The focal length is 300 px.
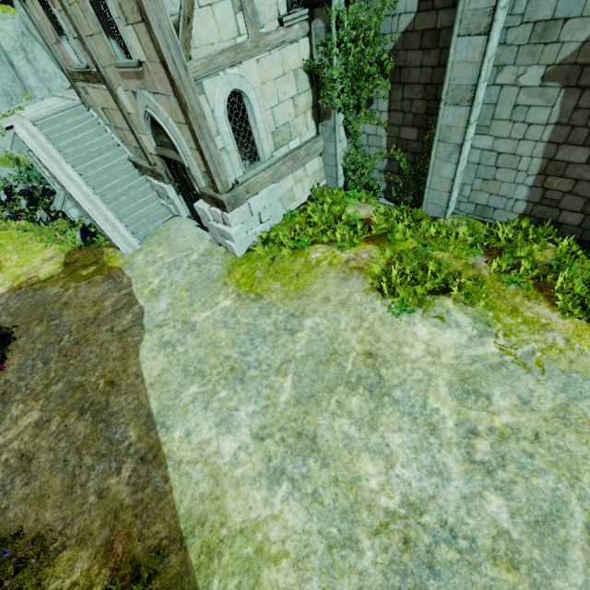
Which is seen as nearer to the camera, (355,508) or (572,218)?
(355,508)

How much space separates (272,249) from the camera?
839cm

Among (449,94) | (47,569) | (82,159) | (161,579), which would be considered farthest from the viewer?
(82,159)

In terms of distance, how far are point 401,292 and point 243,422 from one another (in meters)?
4.22

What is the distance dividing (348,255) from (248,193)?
3.30m

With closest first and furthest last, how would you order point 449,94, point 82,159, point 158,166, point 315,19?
point 449,94 → point 315,19 → point 158,166 → point 82,159

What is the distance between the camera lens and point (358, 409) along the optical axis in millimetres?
5430

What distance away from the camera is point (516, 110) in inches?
240

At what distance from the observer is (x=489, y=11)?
17.1 ft

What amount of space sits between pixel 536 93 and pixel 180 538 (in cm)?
1020

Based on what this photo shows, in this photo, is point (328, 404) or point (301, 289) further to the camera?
point (301, 289)

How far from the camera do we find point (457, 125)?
21.5ft

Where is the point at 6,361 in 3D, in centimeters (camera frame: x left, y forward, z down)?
(785, 804, 182)

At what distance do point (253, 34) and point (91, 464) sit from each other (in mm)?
9853

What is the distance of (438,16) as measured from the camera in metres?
6.14

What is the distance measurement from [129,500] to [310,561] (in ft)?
10.9

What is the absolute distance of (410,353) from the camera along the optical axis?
580cm

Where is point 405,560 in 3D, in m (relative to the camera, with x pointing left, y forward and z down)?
(-1.49, 3.99, 3.60)

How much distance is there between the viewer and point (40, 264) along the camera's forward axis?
442 inches

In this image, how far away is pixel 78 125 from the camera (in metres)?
11.2

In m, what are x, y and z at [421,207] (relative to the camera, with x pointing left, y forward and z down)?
(-3.56, 8.28, -2.45)

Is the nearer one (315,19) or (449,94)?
(449,94)

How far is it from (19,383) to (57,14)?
32.8 feet
